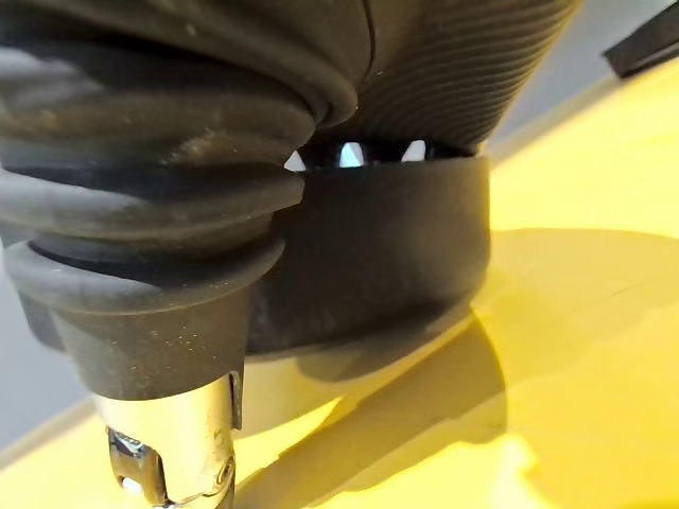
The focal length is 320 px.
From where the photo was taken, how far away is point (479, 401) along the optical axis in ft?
0.28

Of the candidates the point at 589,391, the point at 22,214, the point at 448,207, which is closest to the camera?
the point at 22,214

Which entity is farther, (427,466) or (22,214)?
(427,466)

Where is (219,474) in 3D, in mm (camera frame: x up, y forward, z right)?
(-49, 77, -26)

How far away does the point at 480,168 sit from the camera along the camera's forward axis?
10.9 cm

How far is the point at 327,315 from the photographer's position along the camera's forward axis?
96 mm

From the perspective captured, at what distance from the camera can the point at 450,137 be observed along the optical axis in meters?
0.10

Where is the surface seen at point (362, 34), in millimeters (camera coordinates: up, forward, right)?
(38, 51, 5)

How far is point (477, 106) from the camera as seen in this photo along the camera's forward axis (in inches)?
3.51

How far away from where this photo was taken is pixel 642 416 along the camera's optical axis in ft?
0.21

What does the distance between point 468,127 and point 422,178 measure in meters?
0.02

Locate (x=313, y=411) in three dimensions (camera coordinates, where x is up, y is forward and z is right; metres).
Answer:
(-0.052, 0.116, -0.006)

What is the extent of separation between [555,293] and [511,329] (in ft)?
0.09

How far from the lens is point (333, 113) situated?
0.216 feet

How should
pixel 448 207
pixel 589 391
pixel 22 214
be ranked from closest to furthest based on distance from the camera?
1. pixel 22 214
2. pixel 589 391
3. pixel 448 207

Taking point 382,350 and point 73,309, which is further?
point 382,350

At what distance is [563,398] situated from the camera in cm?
7.5

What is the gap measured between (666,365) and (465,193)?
0.217 feet

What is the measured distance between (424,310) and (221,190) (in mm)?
85

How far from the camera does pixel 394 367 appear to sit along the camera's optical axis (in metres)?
0.11

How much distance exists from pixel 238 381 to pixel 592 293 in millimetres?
83

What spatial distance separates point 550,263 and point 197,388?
0.09 m

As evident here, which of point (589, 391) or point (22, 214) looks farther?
point (589, 391)
